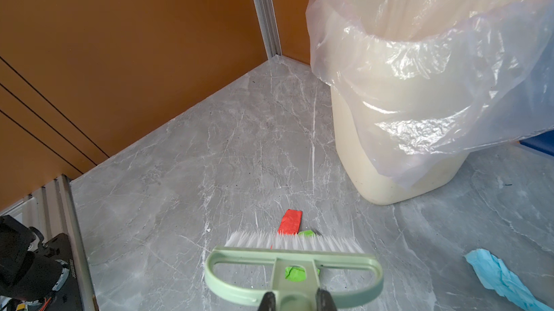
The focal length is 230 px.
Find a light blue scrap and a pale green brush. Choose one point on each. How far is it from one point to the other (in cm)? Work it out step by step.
Light blue scrap: pixel (498, 278), depth ≈ 29.9 cm
Pale green brush: pixel (312, 253), depth ≈ 12.0 cm
Difference across the image ≈ 27.4 cm
Depth difference = 29.9 - 12.0 = 17.9 cm
Straight-line distance = √(difference across the image² + depth difference²) = √(27.4² + 17.9²) = 32.7 cm
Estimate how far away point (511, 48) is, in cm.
16.5
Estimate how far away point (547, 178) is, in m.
0.377
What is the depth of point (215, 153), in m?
0.552
